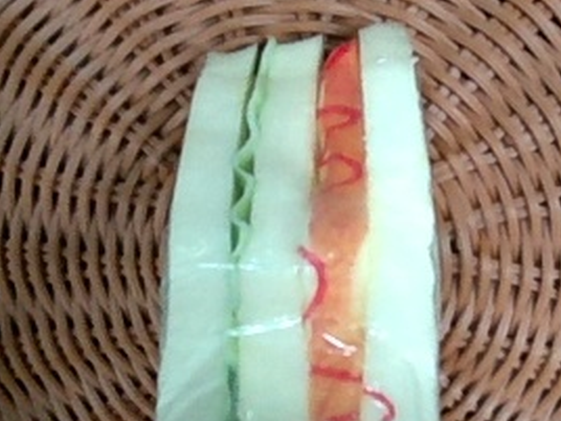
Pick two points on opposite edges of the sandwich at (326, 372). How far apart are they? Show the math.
True size ~ 4.8 cm
Endpoints: (162, 361), (437, 380)
Size in the image = sqrt((437 - 162)**2 + (380 - 361)**2) = 276 px
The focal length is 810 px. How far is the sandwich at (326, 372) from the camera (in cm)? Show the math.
Distance = focal length * true size / size in the image = 810 * 4.8 / 276 = 14.1 cm
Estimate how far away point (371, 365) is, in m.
0.14
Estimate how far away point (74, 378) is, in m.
0.21
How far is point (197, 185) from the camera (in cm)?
16.2
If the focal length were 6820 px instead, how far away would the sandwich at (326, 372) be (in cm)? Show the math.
Distance = focal length * true size / size in the image = 6820 * 4.8 / 276 = 118.6 cm
